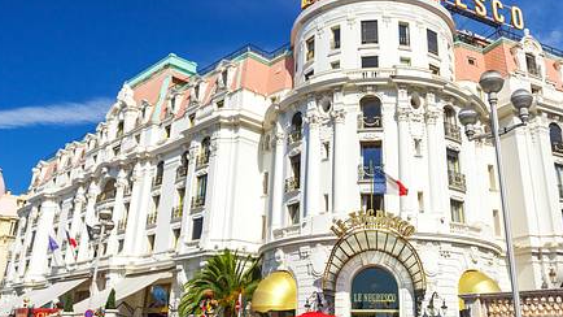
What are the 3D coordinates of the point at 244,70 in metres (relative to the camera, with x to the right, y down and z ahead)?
(-2.81, -6.86, 39.27)

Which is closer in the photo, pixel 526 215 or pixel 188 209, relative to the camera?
pixel 526 215

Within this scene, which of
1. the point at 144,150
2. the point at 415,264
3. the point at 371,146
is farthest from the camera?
the point at 144,150

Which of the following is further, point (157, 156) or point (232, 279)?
point (157, 156)

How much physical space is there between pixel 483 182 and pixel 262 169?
52.2 ft

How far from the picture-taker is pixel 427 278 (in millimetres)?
25842

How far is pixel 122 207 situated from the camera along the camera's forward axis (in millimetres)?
44654

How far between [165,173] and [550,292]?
34.7 m

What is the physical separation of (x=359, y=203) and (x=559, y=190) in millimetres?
15148

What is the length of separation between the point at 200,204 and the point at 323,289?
1392 centimetres

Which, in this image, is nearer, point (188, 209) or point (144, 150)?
point (188, 209)

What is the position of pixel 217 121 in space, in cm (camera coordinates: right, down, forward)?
(-466, -272, 3712)

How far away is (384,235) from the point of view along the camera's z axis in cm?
2589

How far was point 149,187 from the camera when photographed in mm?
43910

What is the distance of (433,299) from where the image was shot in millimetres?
25444

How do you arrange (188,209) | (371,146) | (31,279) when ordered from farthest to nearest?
1. (31,279)
2. (188,209)
3. (371,146)

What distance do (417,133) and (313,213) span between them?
26.3 feet

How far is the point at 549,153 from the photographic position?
32879mm

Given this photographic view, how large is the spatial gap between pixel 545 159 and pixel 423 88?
10.5 meters

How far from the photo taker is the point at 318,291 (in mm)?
27025

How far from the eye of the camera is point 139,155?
4459 cm

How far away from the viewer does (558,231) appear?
30339 millimetres

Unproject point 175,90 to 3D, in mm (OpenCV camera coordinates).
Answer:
(-9595, -6247, 46674)
